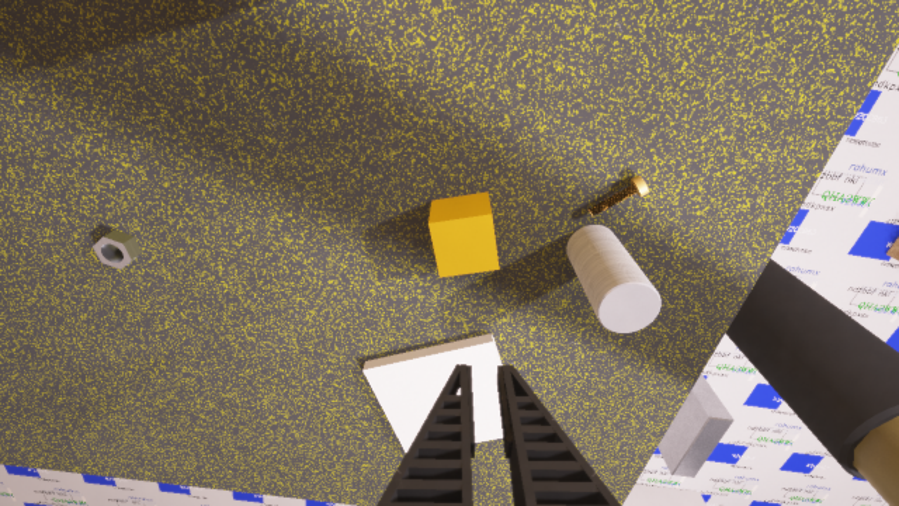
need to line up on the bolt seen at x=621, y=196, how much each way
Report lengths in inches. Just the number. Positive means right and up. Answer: 3.2, 0.5
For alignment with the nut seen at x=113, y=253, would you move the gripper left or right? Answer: left
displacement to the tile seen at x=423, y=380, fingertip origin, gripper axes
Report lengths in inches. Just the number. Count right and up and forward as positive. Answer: -1.2, -4.9, 4.8
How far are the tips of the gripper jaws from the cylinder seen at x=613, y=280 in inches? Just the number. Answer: 3.8
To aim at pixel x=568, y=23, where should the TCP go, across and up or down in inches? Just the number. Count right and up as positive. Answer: 1.7, 3.8
